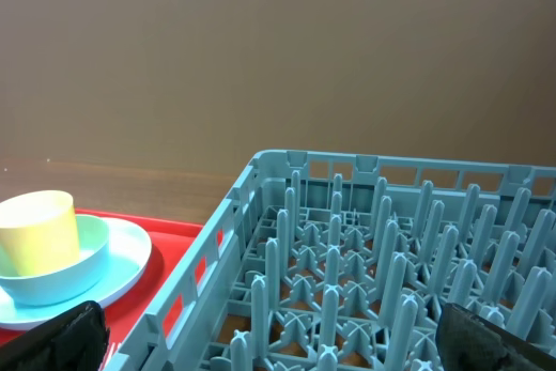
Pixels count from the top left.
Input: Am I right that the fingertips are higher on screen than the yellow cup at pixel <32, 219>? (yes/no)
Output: No.
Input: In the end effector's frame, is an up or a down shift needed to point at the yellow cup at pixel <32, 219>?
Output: Down.
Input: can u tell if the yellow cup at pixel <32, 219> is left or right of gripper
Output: Left.
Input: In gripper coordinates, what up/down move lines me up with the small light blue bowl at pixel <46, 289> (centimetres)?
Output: 14.4 cm down.
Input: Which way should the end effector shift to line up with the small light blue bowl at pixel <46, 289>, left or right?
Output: Left.
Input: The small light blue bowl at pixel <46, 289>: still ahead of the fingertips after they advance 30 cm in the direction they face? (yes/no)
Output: No.
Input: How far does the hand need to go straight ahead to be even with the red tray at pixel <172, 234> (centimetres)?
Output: 33.0 cm.
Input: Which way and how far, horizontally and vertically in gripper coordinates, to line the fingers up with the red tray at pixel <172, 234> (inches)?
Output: 5.3 in to the left, 7.0 in down.
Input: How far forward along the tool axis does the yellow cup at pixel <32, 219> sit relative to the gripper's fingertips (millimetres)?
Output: 219 mm.
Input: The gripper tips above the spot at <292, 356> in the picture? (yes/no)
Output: Yes.
